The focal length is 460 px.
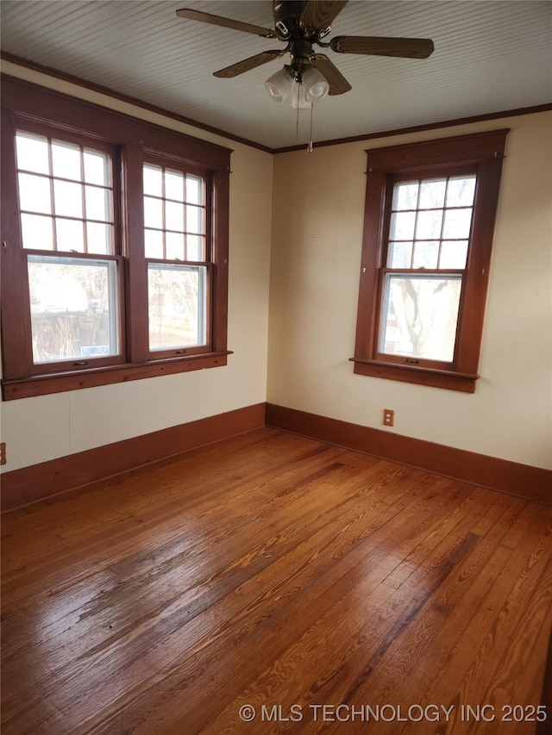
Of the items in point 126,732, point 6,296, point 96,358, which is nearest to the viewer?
point 126,732

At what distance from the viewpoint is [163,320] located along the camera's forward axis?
3611mm

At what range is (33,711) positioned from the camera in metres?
1.56

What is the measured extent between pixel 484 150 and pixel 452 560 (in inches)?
106

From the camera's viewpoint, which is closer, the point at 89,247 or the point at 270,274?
the point at 89,247

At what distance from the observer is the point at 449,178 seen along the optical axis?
3420mm

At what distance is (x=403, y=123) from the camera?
3.42 m

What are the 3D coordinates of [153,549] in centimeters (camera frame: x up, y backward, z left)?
(-99, -250, 67)

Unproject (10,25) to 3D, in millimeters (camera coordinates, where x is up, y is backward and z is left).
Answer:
(1621, -2176, 1256)

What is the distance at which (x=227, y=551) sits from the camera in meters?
2.51

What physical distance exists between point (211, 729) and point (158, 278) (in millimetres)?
2835

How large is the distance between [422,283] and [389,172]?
0.93 m

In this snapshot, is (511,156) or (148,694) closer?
(148,694)

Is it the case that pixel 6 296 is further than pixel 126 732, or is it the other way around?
pixel 6 296

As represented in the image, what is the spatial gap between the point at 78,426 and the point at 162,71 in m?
2.27

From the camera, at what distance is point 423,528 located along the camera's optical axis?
111 inches

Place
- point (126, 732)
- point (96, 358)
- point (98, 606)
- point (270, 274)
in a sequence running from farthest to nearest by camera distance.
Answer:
point (270, 274) > point (96, 358) > point (98, 606) > point (126, 732)

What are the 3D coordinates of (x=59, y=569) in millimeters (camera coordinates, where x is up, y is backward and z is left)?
(-1007, -2293, 1082)

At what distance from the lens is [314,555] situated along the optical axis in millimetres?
2494

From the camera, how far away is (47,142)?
2.79 metres

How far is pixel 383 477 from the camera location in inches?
139

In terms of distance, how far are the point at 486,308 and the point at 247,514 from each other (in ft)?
7.26

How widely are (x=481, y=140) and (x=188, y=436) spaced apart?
315cm
